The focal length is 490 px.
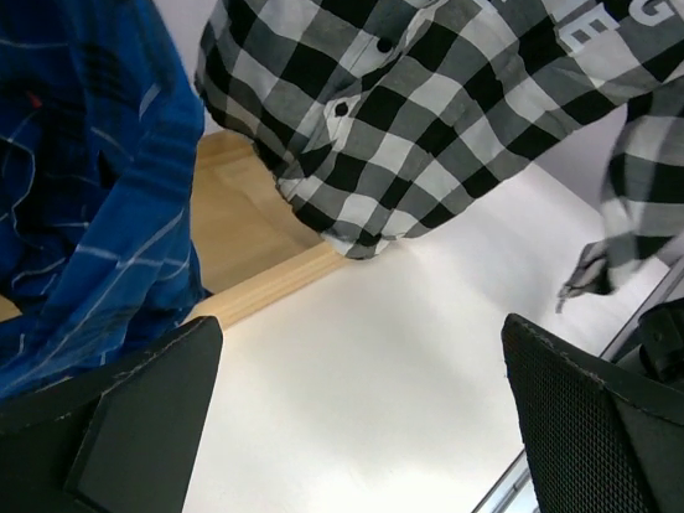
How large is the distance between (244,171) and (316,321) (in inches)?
9.74

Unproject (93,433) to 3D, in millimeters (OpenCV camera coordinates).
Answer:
(-42, 30, 81)

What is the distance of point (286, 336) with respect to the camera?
53.9cm

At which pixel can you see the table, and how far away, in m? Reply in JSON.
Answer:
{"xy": [359, 326], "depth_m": 0.565}

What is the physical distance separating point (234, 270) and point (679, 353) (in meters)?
0.480

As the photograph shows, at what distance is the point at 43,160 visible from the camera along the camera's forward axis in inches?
16.66

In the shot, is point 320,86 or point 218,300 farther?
point 218,300

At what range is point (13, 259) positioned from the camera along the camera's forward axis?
445 mm

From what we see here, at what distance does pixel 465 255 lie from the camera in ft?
2.190

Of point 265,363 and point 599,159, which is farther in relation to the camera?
point 599,159

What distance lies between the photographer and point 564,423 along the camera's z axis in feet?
0.329

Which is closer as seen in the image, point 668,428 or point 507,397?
point 668,428

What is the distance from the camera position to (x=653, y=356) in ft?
1.609

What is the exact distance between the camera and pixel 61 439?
0.073 metres

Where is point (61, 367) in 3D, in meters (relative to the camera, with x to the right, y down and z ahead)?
(-0.185, 0.073, 0.319)

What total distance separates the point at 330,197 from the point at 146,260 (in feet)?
0.975

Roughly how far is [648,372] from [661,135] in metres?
0.256

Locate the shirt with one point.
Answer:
(446,103)

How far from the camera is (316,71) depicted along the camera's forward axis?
0.439 m
